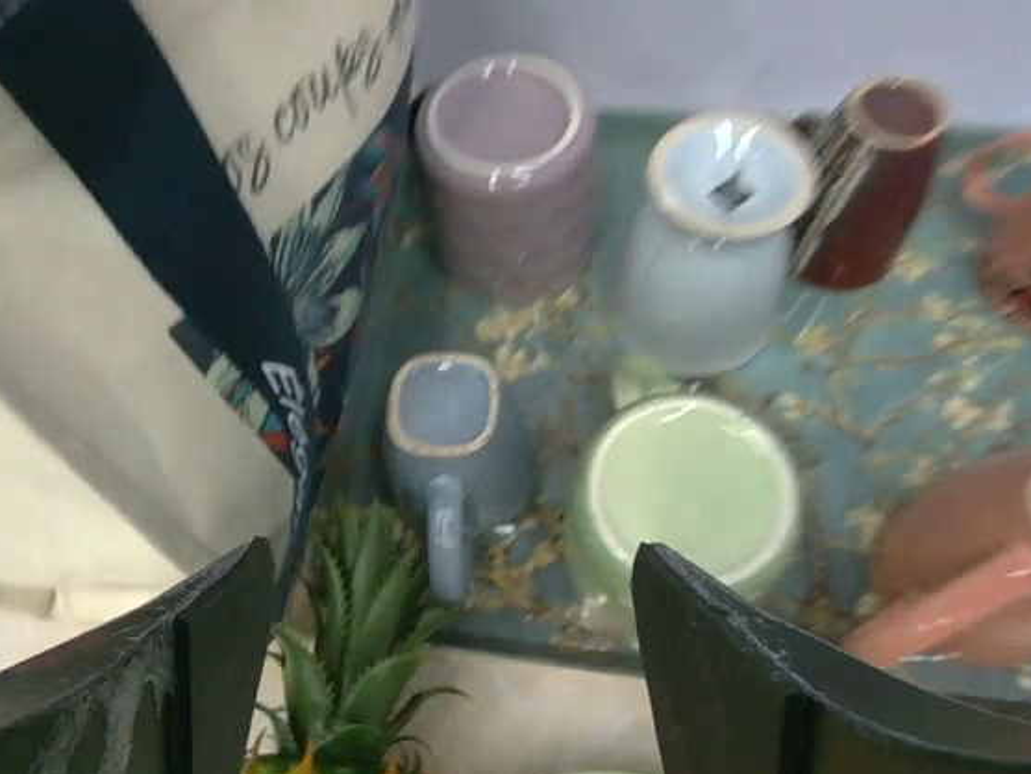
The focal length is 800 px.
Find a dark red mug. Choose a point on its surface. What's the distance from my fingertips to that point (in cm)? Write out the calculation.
Where the fingertips would meet: at (452, 560), depth ≈ 14.9 cm
Dark red mug: at (874, 158), depth ≈ 34.4 cm
Ahead = object depth − fingertip depth = 34.4 − 14.9 = 19.5 cm
Right of the fingertips ≈ 17.7 cm
Down from the fingertips ≈ -14.7 cm
Distance = √(ahead² + right² + down²) = √(19.5² + 17.7² + (-14.7)²) = 30.2 cm
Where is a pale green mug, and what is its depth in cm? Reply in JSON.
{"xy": [685, 491], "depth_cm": 28.4}
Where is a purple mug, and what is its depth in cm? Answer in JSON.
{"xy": [504, 149], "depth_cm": 35.5}
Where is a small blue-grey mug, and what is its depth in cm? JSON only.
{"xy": [445, 423], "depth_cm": 30.5}
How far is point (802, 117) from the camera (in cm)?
43.1
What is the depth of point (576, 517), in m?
0.307
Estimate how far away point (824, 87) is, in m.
0.458
